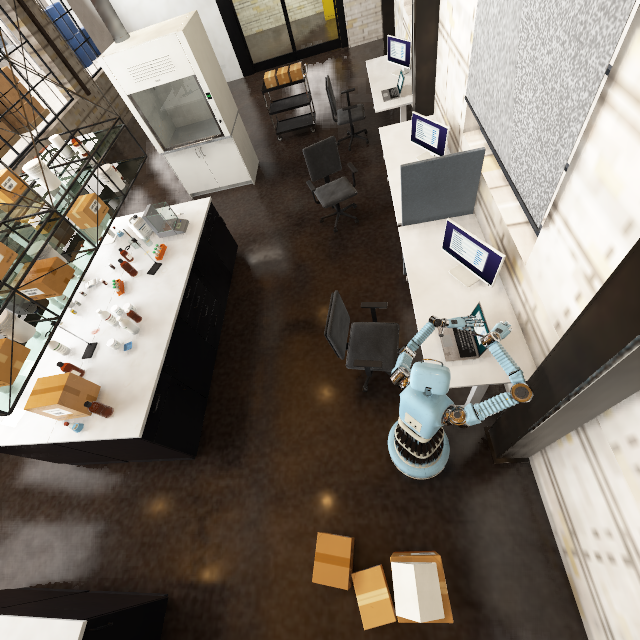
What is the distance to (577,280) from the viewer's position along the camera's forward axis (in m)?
1.59

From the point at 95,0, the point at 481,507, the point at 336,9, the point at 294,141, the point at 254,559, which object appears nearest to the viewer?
the point at 481,507

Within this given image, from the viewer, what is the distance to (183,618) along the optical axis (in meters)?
2.45

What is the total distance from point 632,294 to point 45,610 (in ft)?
11.38

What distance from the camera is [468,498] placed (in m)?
2.44

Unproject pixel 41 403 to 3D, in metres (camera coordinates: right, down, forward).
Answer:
(-2.029, 0.608, 2.332)

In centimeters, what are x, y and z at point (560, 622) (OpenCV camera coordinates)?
(149.9, 188.5, 199.4)

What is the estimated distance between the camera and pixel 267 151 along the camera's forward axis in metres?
5.99

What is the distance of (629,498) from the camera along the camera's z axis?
1.42 m

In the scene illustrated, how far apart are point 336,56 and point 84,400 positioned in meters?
8.92

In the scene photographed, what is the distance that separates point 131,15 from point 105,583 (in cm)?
1062.0

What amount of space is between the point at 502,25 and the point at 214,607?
4.42 meters

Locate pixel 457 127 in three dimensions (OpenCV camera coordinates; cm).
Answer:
(137.6, -192.7, 320.3)

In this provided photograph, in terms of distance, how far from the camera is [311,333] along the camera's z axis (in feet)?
11.74

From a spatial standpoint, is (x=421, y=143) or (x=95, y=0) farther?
(x=95, y=0)

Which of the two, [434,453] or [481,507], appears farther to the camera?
[481,507]

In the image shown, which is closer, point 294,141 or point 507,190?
point 507,190

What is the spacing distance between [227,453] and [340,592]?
4.770 ft

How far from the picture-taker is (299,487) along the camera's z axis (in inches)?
108.59

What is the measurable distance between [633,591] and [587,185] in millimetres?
1864

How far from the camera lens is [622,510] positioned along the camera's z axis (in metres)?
1.47

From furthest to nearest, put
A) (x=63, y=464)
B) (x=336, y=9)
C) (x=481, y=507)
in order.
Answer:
(x=336, y=9), (x=63, y=464), (x=481, y=507)

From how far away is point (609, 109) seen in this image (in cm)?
124.8
